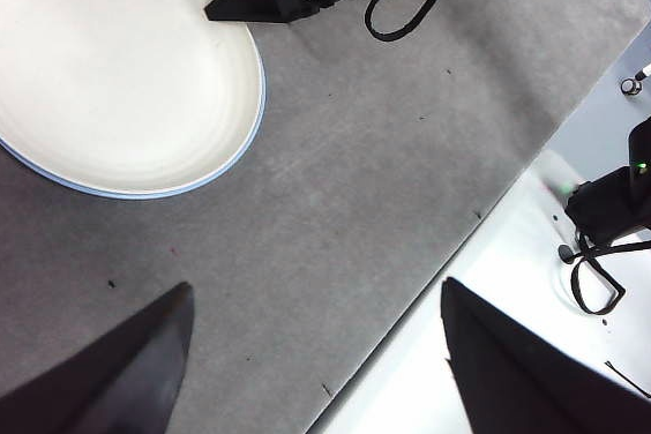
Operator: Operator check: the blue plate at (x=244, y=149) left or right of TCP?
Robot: left
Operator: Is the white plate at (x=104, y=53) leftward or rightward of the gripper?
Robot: left
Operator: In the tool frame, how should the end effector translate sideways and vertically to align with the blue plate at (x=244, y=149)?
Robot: 0.057 meters left, then 0.051 meters down
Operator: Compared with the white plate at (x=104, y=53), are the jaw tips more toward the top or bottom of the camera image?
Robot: bottom
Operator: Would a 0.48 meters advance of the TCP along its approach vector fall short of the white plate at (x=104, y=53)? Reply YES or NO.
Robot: NO
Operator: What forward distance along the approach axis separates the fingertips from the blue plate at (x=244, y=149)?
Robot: 0.263 meters
